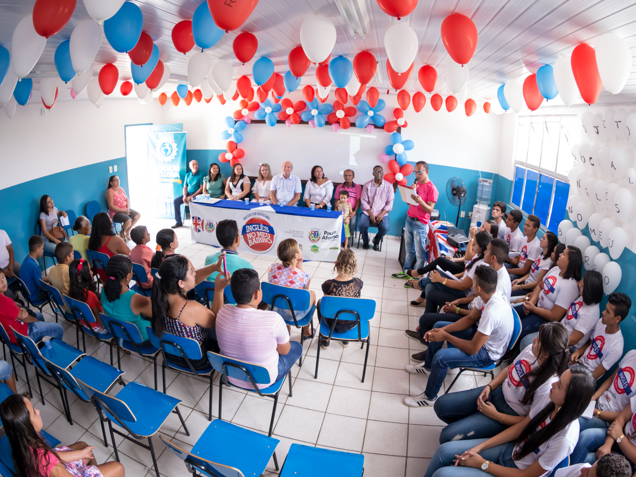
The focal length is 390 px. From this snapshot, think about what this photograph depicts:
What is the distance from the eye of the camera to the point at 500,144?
739cm

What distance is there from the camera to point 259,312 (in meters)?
2.75

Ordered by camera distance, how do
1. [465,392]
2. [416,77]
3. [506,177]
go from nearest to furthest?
1. [465,392]
2. [416,77]
3. [506,177]

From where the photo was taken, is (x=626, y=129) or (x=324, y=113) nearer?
(x=626, y=129)

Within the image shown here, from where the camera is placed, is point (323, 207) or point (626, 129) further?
point (323, 207)

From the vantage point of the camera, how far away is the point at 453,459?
241 centimetres

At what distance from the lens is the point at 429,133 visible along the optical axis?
7.67 m

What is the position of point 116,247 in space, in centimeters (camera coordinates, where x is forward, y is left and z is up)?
(471, 246, -11)

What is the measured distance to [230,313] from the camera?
271cm

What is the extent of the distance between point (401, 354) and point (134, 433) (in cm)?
264

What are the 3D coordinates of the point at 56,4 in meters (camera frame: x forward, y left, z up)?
(1.91, 1.30, 1.16)

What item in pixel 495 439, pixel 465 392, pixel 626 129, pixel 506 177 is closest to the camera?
pixel 495 439

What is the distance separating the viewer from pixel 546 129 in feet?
19.1

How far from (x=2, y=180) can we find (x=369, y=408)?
5.74 m

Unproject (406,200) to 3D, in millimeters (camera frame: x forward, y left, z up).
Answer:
(6088, -1368, 591)

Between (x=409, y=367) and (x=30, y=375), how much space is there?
362 centimetres

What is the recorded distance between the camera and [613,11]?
193cm

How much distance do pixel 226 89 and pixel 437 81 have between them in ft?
9.78

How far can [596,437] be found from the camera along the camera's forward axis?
8.29ft

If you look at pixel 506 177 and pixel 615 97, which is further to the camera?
pixel 506 177

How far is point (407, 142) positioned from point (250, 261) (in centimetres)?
373

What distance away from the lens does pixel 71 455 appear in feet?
6.74

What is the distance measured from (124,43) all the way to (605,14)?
9.12ft
